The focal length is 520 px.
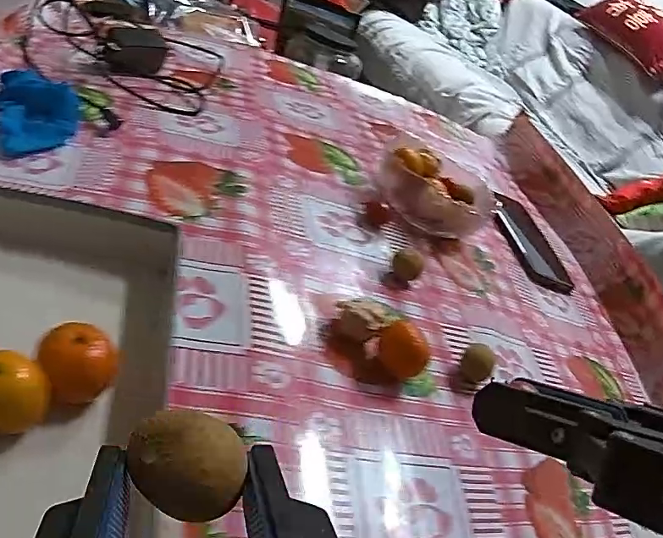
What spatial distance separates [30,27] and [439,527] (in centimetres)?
65.3

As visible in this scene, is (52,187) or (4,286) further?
(52,187)

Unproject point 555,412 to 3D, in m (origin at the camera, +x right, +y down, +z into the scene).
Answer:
(0.080, 0.045, 0.163)

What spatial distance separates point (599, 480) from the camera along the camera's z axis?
12.4cm

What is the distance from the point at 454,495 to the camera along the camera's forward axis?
10.37 inches

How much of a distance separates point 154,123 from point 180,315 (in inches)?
9.21

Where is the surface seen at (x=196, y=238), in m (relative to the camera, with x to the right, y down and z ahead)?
(-0.088, -0.020, 0.334)

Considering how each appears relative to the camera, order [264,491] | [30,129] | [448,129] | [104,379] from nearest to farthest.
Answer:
[264,491], [104,379], [30,129], [448,129]

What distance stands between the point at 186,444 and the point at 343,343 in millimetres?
220

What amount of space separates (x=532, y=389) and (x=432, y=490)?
0.10 meters

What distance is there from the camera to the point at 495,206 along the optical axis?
48.6cm

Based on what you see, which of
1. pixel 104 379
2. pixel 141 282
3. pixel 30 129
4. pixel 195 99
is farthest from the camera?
pixel 195 99

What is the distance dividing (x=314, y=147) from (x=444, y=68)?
160.4 centimetres

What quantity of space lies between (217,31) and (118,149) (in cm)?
65.0

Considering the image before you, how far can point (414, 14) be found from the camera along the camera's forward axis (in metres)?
2.61

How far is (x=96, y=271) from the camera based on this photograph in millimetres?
270

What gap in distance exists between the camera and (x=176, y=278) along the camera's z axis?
0.812ft

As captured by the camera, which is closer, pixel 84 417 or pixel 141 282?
pixel 84 417

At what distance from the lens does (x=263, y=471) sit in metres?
0.10

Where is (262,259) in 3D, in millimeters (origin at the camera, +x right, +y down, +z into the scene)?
(-45, -6, 342)

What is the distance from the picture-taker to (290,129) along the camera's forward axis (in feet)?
1.75

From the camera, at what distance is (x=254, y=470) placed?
4.06 inches

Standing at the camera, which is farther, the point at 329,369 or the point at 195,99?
the point at 195,99
